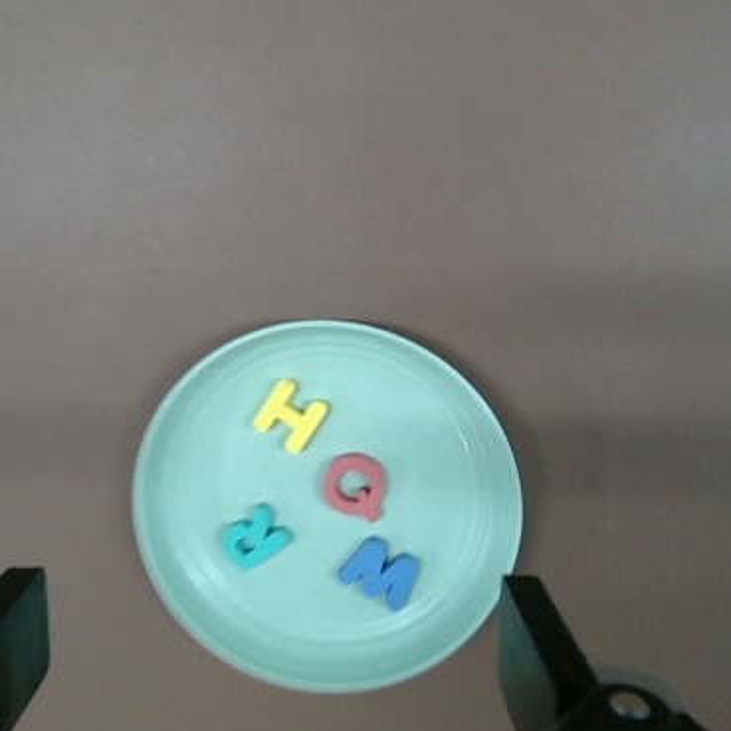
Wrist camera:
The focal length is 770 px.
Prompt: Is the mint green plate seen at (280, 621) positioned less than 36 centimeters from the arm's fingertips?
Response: yes

